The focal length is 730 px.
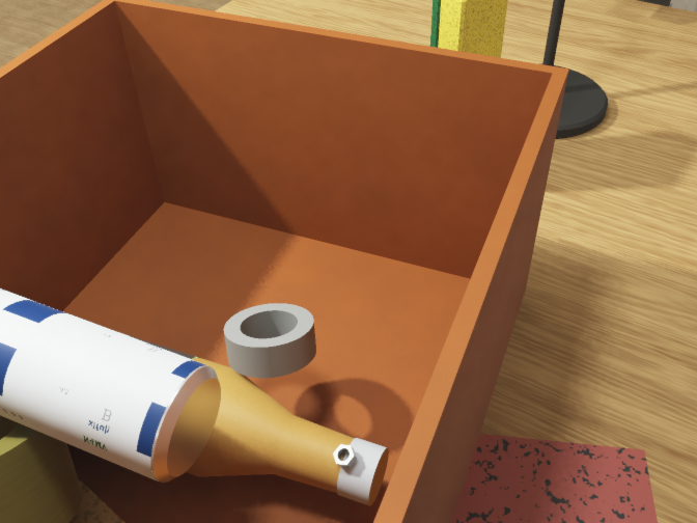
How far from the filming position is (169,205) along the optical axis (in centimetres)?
59.2

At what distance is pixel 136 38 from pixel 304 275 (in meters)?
0.20

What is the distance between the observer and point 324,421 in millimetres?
436

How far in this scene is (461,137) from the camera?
1.471ft

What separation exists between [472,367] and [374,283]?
228 millimetres

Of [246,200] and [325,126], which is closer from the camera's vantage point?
[325,126]

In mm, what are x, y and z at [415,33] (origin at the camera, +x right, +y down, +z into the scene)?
(74, -252, 813)

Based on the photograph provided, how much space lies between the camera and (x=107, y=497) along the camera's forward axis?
404 millimetres

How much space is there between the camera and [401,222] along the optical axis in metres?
0.51

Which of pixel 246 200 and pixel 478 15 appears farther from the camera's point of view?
pixel 246 200

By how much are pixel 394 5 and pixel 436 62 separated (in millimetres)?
483

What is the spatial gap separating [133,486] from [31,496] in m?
0.08

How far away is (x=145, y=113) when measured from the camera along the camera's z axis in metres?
0.54

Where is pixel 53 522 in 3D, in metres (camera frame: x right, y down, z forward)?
(-0.135, 0.120, 0.339)

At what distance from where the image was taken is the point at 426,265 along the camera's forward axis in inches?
20.84

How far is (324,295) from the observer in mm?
513

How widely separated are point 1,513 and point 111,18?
31.4cm

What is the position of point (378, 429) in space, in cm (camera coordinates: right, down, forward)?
(1.7, 9.8, 43.2)

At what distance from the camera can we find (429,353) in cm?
47.3

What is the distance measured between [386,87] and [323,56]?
0.04 m
